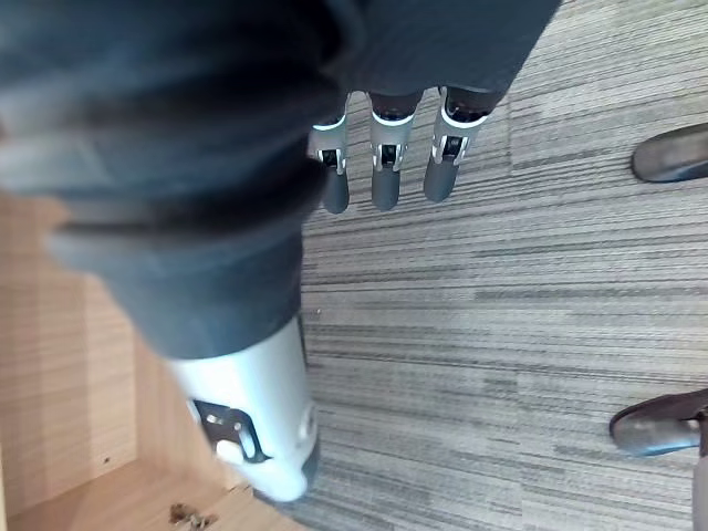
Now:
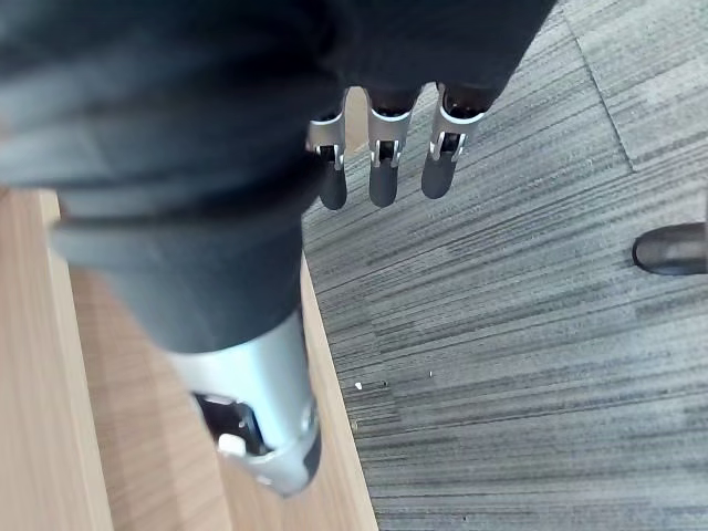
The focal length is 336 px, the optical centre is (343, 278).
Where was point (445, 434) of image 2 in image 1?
[316, 361]
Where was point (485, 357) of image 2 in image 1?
[360, 306]
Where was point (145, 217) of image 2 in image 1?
on the gripper
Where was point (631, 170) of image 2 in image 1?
[509, 174]
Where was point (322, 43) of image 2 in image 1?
on the gripper
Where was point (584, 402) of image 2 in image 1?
[419, 357]
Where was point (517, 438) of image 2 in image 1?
[365, 374]
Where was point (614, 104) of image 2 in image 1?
[516, 109]
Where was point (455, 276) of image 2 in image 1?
[356, 232]
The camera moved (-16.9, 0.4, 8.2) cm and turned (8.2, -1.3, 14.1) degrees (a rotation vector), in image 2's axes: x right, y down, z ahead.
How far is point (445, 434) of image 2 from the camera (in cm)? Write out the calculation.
Match in image 1: (316, 361)
Lens distortion: small
With the camera's turn undone = (316, 361) rotated by (-8.2, 1.3, -14.1) degrees = (351, 417)
Parallax in x = 351 − 445 = -94 px
Pixels from centre = 351 − 343 = 8 px
Depth = (focal length × move right − pixels from centre × move ahead) / parallax = (336 × (-16.9) − 8 × 8.2) / (-94) = (-5678.4 − 65.6) / (-94) = -5744 / (-94) = 61.1 cm
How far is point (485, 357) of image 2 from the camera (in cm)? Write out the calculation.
Match in image 1: (360, 306)
Lens distortion: small
With the camera's turn undone = (360, 306) rotated by (-8.2, 1.3, -14.1) degrees = (380, 349)
Parallax in x = 380 − 485 = -105 px
Pixels from centre = 380 − 343 = 37 px
Depth = (focal length × move right − pixels from centre × move ahead) / parallax = (336 × (-16.9) − 37 × 8.2) / (-105) = (-5678.4 − 303.4) / (-105) = -5981.8 / (-105) = 57.0 cm
